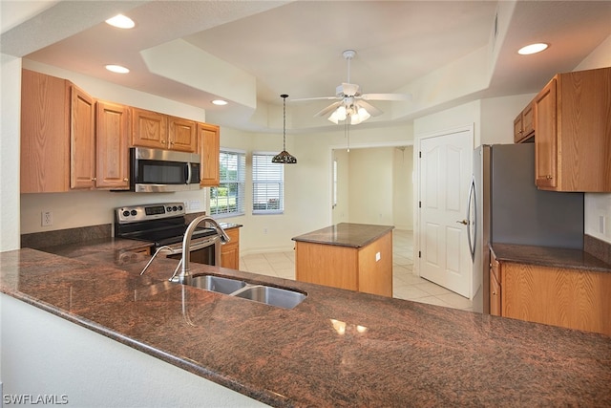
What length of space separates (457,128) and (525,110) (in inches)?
40.2

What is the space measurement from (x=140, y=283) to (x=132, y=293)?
0.13 m

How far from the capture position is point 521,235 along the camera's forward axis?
2.56m

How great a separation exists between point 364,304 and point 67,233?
8.87 feet

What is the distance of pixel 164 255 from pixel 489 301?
2705 millimetres

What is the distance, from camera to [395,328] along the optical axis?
3.05 feet

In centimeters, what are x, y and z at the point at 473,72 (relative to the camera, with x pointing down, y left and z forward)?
(-134, -170, 319)

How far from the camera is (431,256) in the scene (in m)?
4.40

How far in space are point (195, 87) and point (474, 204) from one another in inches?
115

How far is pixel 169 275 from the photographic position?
61.8 inches

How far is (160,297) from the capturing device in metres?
1.13

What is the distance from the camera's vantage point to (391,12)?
248cm

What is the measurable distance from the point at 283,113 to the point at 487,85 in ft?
10.5

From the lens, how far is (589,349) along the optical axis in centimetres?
81

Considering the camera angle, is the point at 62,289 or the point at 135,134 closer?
the point at 62,289

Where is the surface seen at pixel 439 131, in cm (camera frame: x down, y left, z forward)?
(-95, -176, 413)

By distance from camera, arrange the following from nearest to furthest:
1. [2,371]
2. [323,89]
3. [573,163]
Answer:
[2,371] < [573,163] < [323,89]

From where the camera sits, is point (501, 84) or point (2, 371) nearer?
point (2, 371)

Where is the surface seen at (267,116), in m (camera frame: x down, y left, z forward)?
(-1.50, 0.64, 5.38)

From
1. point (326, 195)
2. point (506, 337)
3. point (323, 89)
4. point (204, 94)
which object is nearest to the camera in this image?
point (506, 337)

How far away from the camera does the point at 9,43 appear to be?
183 centimetres

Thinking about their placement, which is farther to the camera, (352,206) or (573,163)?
(352,206)

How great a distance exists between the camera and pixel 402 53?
3260 millimetres
